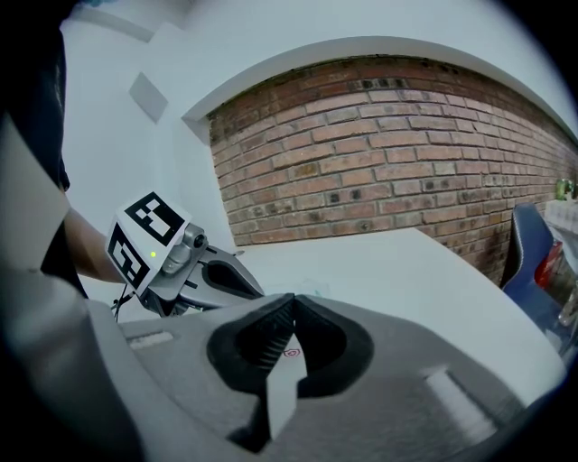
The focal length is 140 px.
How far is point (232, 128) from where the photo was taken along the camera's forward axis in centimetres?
51.8

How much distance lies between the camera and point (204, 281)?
0.447 ft

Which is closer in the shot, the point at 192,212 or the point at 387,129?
the point at 387,129

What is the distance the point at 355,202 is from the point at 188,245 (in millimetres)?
504

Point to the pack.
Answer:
(313,291)

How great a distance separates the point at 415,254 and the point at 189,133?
0.97 m

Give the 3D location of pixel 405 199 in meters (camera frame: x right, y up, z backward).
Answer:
(0.416, 0.110, -0.416)

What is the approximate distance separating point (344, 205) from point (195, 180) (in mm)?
639

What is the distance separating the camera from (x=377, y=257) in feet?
1.08

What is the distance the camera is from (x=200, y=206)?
0.53 m

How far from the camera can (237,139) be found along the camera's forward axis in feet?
1.73

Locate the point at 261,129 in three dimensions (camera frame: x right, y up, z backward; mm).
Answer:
(-128, 418, -489)

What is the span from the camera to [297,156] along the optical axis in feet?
1.59

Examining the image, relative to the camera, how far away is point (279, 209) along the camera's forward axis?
566 mm

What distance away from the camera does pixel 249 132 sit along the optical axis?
504 mm

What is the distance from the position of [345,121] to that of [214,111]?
636 millimetres

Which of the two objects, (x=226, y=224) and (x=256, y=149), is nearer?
(x=256, y=149)

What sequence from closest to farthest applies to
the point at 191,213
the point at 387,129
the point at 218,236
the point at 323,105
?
the point at 387,129 < the point at 323,105 < the point at 191,213 < the point at 218,236
